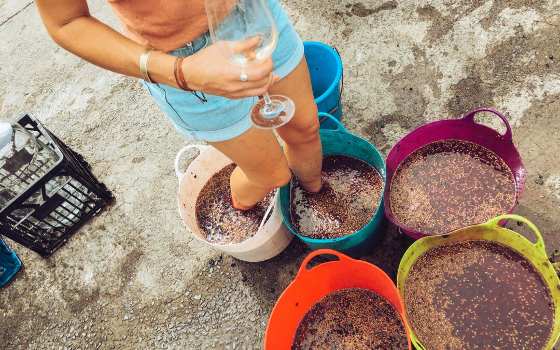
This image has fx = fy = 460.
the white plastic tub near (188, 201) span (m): 0.5
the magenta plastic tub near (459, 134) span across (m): 0.4
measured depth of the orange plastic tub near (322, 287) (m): 1.3
